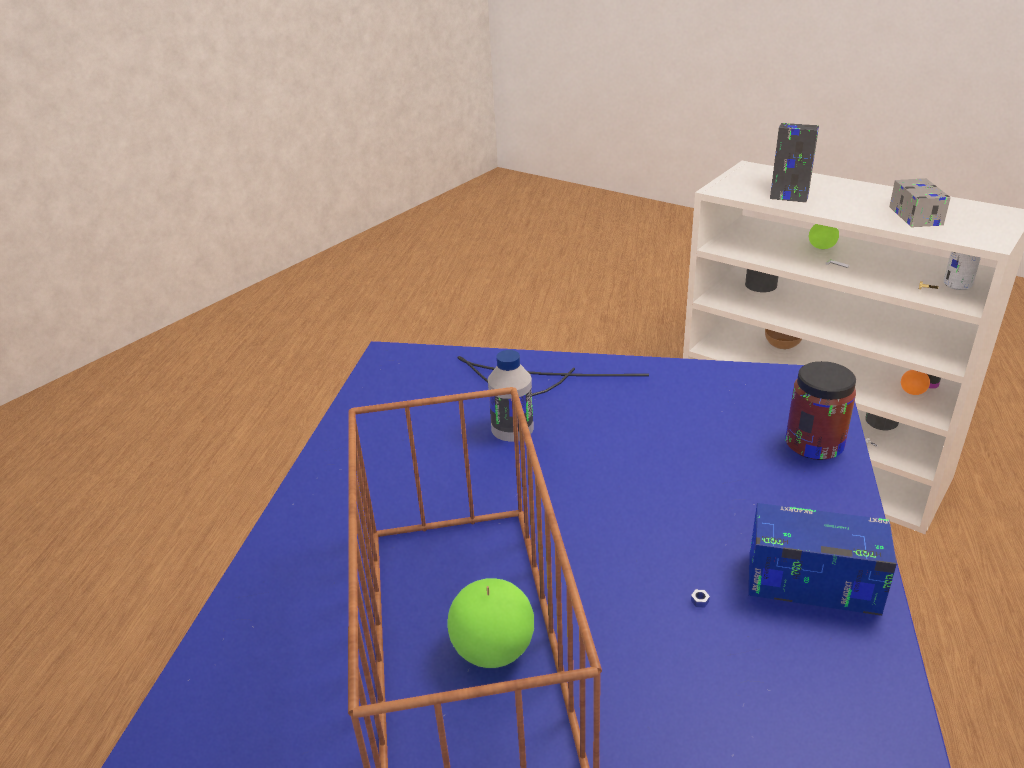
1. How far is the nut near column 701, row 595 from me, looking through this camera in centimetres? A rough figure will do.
87 centimetres.
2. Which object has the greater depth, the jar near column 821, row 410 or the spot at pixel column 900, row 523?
The spot at pixel column 900, row 523.
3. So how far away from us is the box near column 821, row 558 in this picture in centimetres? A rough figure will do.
82 centimetres.
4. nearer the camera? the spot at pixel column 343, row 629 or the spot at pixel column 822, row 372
The spot at pixel column 343, row 629.
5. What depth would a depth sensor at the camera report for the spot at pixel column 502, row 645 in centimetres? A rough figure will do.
77 centimetres.
